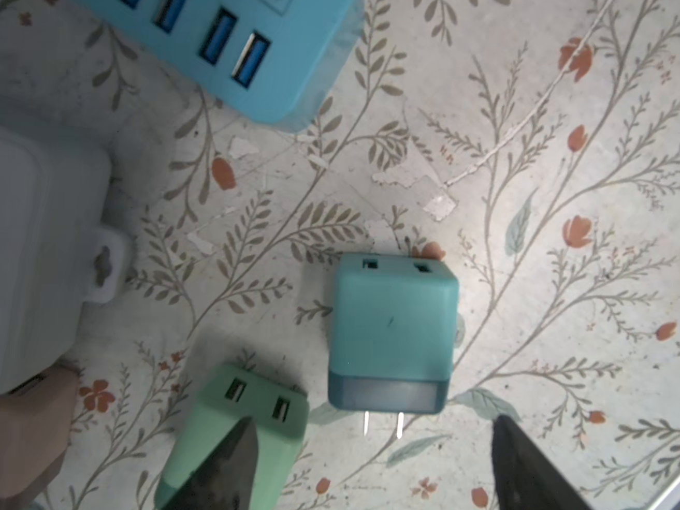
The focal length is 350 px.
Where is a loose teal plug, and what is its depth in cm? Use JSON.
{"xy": [392, 331], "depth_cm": 11.1}
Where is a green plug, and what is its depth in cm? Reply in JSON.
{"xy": [252, 399], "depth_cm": 12.8}
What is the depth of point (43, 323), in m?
0.111
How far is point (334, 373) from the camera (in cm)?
11.4
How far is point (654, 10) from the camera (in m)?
0.116
